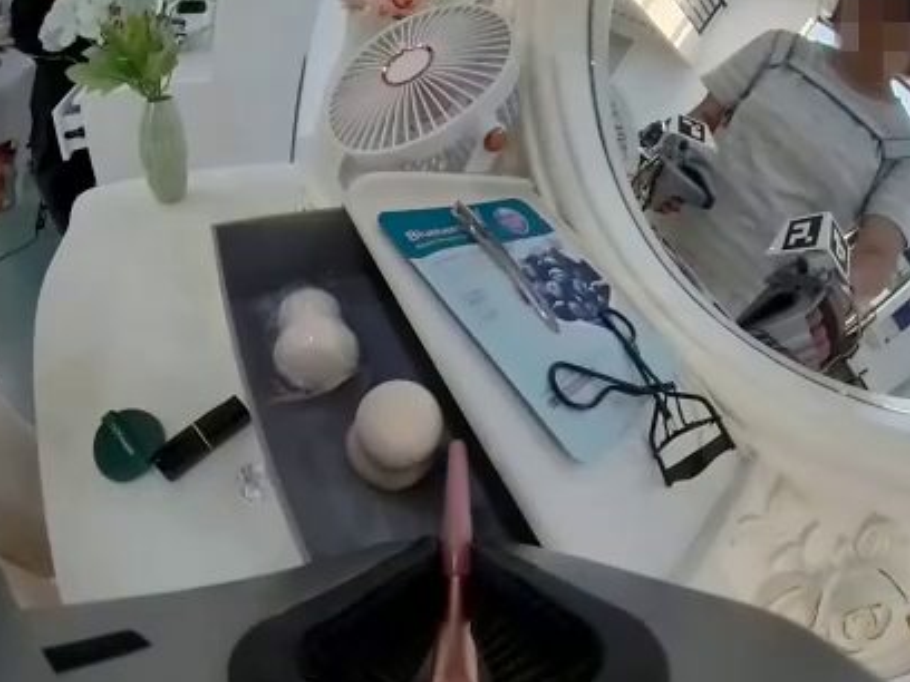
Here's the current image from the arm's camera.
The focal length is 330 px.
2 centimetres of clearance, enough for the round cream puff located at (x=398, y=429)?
no
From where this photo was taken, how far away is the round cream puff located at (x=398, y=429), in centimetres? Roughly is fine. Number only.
12
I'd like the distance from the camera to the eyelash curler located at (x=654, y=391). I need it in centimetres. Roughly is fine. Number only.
14
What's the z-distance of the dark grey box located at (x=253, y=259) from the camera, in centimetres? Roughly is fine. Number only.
16
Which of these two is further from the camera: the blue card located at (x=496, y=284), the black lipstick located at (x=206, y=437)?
black lipstick
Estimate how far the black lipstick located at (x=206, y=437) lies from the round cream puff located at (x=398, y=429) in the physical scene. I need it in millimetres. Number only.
168
